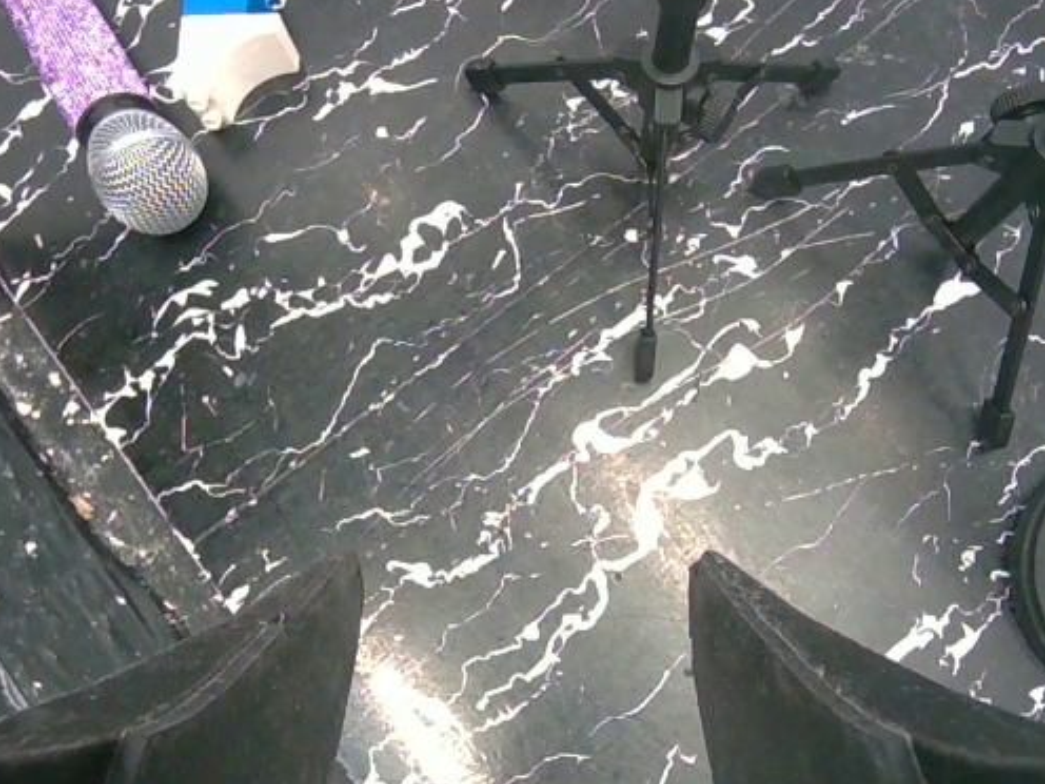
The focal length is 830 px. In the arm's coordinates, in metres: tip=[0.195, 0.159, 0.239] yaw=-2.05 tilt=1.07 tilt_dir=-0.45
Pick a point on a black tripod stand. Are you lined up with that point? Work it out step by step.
Black tripod stand: pixel (681, 89)
Where the gripper would land if lowered straight down: (549, 610)
Error right in the image ≈ 0.055 m
Error up in the image ≈ 0.199 m
Image right, in the arm's axes = (cos(yaw), sin(yaw)) = (cos(-2.05), sin(-2.05)) = (-0.461, -0.887)
Image up, in the arm's axes = (-sin(yaw), cos(yaw)) = (0.887, -0.461)
Move = error right × image right + error up × image up = 0.055 × (-0.461, -0.887) + 0.199 × (0.887, -0.461) = (0.151, -0.141) m
New position = tip + move = (0.195, 0.159) + (0.151, -0.141) = (0.346, 0.018) m
Length of the move = √(0.151² + (-0.141)²) = 0.207 m
Lined up (within 0.02 m)? 0.207 ≥ 0.02, so no
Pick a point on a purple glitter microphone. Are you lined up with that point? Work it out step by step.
Purple glitter microphone: pixel (146, 173)
Where the gripper would land if lowered straight down: (549, 610)
Error right in the image ≈ -0.178 m
Error up in the image ≈ 0.189 m
Image right, in the arm's axes = (cos(yaw), sin(yaw)) = (cos(-2.05), sin(-2.05)) = (-0.461, -0.887)
Image up, in the arm's axes = (-sin(yaw), cos(yaw)) = (0.887, -0.461)
Move = error right × image right + error up × image up = -0.178 × (-0.461, -0.887) + 0.189 × (0.887, -0.461) = (0.250, 0.071) m
New position = tip + move = (0.195, 0.159) + (0.250, 0.071) = (0.445, 0.230) m
Length of the move = √(0.250² + 0.071²) = 0.260 m
Lined up (within 0.02 m)? 0.260 ≥ 0.02, so no
